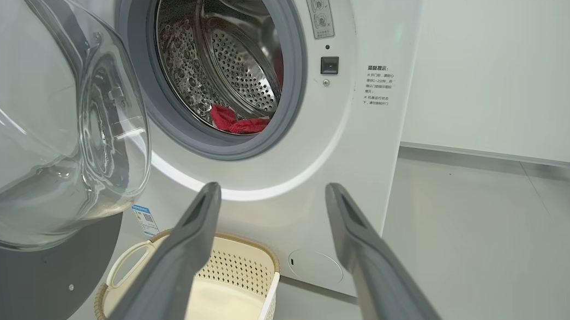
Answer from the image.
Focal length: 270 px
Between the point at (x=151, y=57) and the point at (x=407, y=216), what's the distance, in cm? It's about 70.9 centimeters.
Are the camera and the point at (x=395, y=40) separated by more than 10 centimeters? yes
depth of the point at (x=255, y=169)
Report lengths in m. Somewhere near 0.447 meters.
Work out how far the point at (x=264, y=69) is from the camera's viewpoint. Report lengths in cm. Approximately 73.2 centimeters.
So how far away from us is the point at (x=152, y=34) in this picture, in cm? Its depth is about 44.7 centimeters.
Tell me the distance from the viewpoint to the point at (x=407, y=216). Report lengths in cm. Close to 73.7 centimeters.
